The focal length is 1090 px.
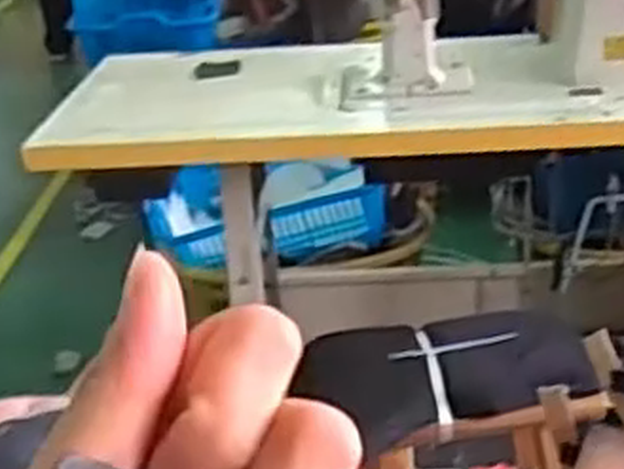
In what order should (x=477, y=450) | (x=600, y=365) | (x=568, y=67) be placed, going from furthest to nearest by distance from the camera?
1. (x=477, y=450)
2. (x=568, y=67)
3. (x=600, y=365)

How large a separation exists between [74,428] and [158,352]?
22 millimetres

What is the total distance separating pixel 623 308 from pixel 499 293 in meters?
0.28

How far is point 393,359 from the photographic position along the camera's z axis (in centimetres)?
143.1

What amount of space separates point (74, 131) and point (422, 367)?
652 mm

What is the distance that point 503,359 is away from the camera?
1.49 metres

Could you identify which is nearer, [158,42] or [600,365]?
[600,365]

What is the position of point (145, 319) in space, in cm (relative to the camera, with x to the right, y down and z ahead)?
(-3.3, 1.7, 22.4)

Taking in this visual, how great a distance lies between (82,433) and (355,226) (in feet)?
6.34

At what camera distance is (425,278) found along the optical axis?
7.040 ft

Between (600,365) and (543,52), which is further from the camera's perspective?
(543,52)

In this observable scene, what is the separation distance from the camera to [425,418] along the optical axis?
4.460ft

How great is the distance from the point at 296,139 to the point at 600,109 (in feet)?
1.49

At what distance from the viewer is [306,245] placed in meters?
2.15

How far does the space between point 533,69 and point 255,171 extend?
1.545 feet

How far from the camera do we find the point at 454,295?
2104mm

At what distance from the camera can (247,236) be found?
69.29 inches

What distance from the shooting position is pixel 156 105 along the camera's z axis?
5.708ft

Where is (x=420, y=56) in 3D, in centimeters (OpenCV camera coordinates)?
(16.2, -26.7, 162.8)

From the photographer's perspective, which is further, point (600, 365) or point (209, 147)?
point (209, 147)

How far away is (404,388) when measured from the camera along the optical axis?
139.4 centimetres

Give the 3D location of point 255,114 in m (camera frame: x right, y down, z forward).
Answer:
(-0.086, -0.182, 1.682)

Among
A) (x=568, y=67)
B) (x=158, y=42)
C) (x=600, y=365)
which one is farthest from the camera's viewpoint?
(x=158, y=42)
